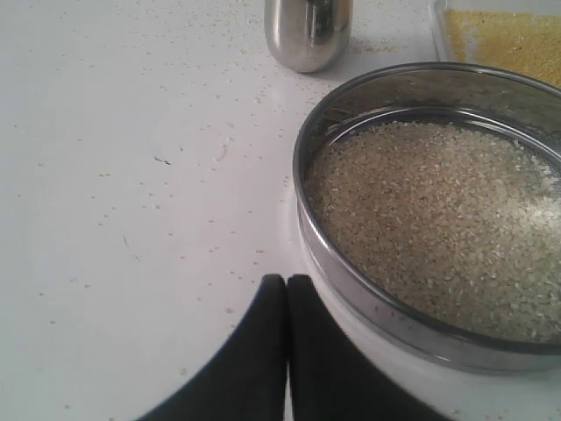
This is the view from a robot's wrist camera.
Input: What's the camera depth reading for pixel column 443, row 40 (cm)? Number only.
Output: 40.7
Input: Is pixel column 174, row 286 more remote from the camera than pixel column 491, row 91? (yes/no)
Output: No.
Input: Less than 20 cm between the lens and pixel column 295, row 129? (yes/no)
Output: No.
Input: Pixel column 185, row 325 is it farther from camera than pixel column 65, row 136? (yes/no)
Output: No.
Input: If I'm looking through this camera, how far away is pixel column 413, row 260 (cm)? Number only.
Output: 24.9
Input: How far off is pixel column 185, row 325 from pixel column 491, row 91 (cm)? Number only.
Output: 26.3
